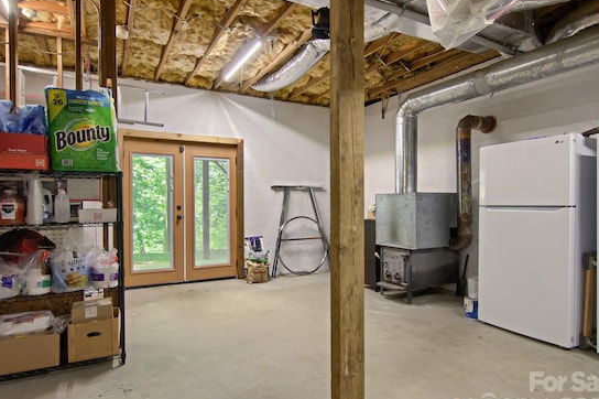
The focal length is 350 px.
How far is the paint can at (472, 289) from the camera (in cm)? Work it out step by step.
Edge pixels: (472, 275), (472, 299)
Actual span ≈ 23.9 cm
Span in pixels = 299 - 275 = 24 px
Distance from the camera = focal length × actual span / span in pixels = 350 × 23.9 / 24 = 348.5 cm
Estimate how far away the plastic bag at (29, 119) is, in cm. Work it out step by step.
Edge pixels: (6, 122), (47, 122)
Actual span ≈ 26.7 cm
Span in pixels = 47 - 6 = 41 px
Distance from the camera = focal length × actual span / span in pixels = 350 × 26.7 / 41 = 227.9 cm
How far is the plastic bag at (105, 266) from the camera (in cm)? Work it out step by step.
Edge pixels: (104, 250), (104, 288)
Actual span ≈ 27.1 cm
Span in pixels = 288 - 250 = 38 px
Distance from the camera = focal length × actual span / span in pixels = 350 × 27.1 / 38 = 249.6 cm
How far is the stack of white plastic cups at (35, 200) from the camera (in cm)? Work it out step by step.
Edge pixels: (36, 174), (33, 225)
Actual span ≈ 33.9 cm
Span in pixels = √((36 - 33)² + (225 - 174)²) = 51 px
Distance from the camera = focal length × actual span / span in pixels = 350 × 33.9 / 51 = 232.6 cm
